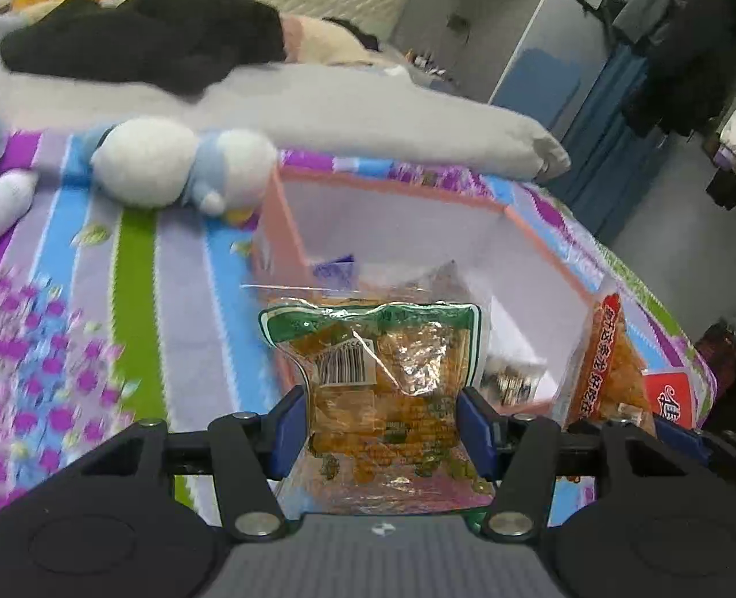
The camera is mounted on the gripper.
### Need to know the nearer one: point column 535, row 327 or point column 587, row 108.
point column 535, row 327

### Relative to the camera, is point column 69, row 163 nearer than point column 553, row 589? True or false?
false

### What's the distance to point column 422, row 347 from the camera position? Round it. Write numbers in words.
sixteen centimetres

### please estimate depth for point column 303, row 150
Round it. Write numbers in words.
sixty-six centimetres

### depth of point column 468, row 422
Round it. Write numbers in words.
twelve centimetres

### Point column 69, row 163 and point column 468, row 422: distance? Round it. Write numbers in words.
fifty-six centimetres

